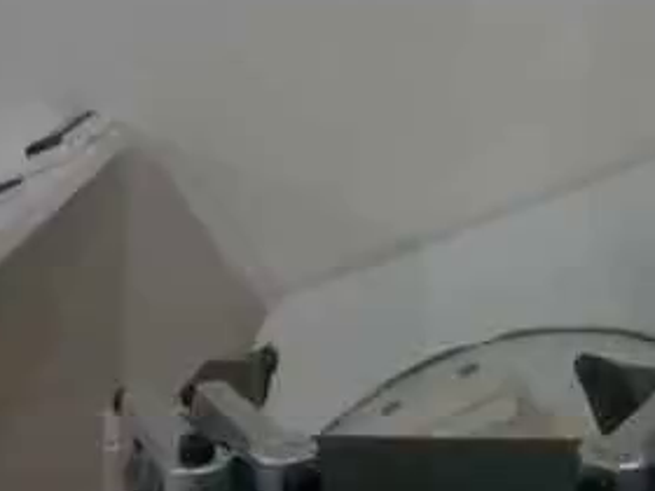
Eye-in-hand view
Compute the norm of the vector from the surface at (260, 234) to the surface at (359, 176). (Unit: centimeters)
10.9cm.

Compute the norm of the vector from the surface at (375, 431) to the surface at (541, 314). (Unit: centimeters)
14.6cm.

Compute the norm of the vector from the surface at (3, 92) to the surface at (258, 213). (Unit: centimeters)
24.5cm.

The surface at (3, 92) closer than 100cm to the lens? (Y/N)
Y.

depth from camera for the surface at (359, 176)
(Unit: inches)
27.2in.

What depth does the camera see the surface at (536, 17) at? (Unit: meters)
0.615m.

